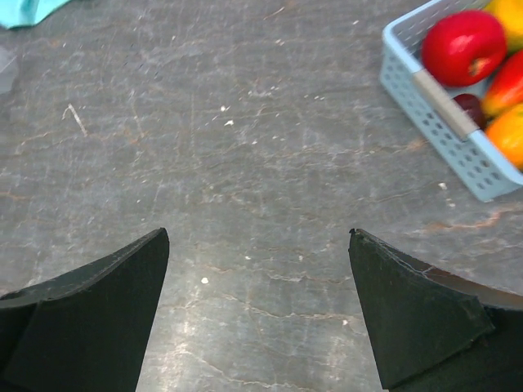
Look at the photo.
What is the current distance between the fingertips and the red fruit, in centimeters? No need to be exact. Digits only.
32
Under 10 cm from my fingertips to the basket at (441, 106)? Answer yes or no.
No.
